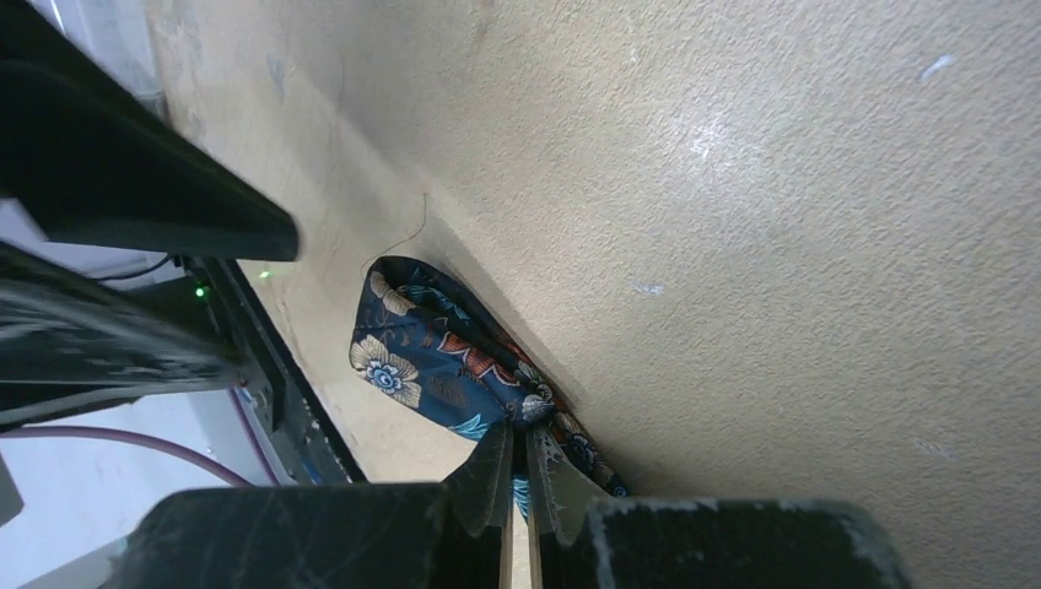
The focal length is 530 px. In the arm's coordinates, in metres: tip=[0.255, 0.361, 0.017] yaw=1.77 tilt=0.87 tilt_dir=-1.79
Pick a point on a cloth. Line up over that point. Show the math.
Cloth: pixel (435, 355)
Going straight down, the gripper lands at: (548, 416)
Error right in the picture ≈ -0.021 m
Error up in the picture ≈ 0.021 m
Picture right, in the arm's axes = (cos(yaw), sin(yaw)) = (cos(1.77), sin(1.77)) = (-0.198, 0.980)
Picture up, in the arm's axes = (-sin(yaw), cos(yaw)) = (-0.980, -0.198)
Move = error right · picture right + error up · picture up = -0.021 · (-0.198, 0.980) + 0.021 · (-0.980, -0.198) = (-0.016, -0.025) m
Goal = tip + move = (0.255, 0.361) + (-0.016, -0.025) = (0.239, 0.336) m
Distance to move = √((-0.016)² + (-0.025)²) = 0.030 m
Lined up before the move (within 0.02 m)? 0.030 ≥ 0.02, so no
